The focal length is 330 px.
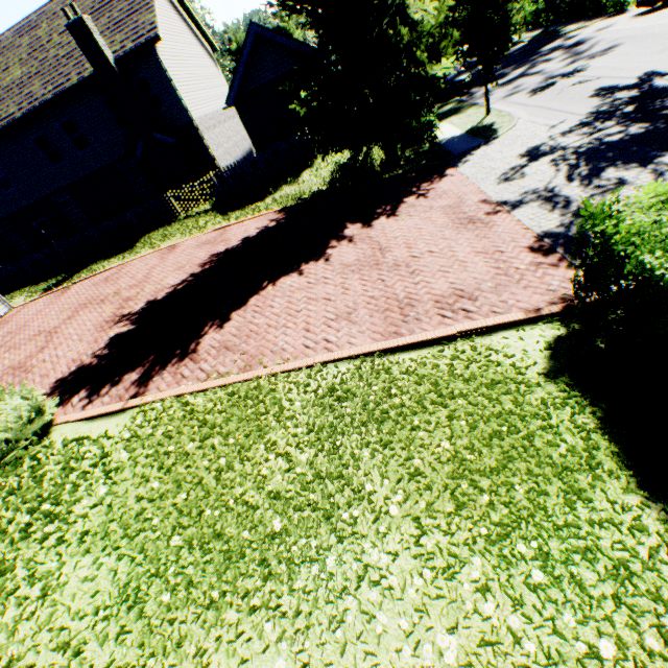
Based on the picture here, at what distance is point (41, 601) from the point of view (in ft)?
12.6

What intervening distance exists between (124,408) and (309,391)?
381 centimetres

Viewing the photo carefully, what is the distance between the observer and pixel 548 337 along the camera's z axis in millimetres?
5191

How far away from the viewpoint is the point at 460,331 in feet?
18.6

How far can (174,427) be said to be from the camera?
18.6 feet

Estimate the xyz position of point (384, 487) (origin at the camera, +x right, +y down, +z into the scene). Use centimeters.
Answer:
(60, 183, 396)

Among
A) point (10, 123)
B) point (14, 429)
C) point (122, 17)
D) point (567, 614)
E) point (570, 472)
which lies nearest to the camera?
point (567, 614)

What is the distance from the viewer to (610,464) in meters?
3.52

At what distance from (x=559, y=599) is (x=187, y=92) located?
24008 millimetres

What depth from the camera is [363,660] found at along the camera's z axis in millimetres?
2852

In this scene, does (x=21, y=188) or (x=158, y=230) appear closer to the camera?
(x=158, y=230)

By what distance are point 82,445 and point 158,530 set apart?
2.65 metres

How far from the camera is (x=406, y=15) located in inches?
425

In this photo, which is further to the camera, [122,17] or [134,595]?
[122,17]

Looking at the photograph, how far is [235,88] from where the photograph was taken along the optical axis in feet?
55.3

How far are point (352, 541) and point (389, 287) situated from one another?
509 centimetres

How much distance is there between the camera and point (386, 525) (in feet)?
11.9

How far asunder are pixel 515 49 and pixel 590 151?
2664 cm

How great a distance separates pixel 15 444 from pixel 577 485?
27.6ft

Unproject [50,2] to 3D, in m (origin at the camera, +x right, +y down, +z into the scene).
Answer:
(-15.97, -18.68, 18.83)

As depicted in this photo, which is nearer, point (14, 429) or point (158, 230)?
point (14, 429)

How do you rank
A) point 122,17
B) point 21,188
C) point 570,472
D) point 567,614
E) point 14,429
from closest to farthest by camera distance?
point 567,614 < point 570,472 < point 14,429 < point 122,17 < point 21,188

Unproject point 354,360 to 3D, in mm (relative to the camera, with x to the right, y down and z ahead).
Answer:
(361, 472, 5918)
